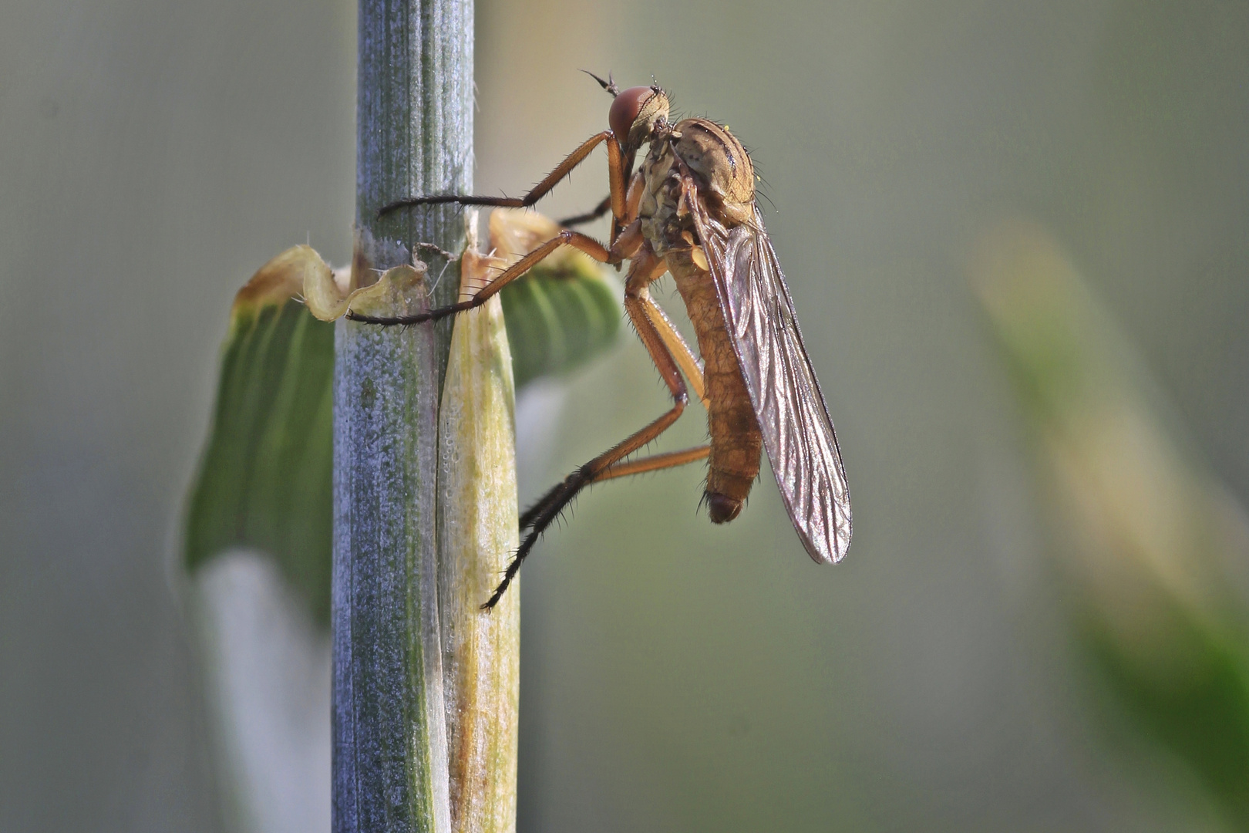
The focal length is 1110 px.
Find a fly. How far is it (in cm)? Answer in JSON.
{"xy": [723, 315], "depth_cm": 2.6}
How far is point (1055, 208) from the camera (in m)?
0.038
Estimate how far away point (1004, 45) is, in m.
0.038
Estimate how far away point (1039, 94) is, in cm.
3.8
